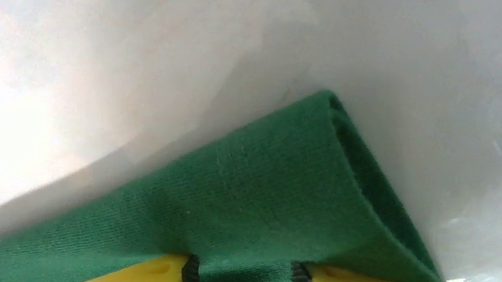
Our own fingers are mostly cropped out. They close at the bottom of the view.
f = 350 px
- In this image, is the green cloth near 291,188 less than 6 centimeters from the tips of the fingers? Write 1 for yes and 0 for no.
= 1
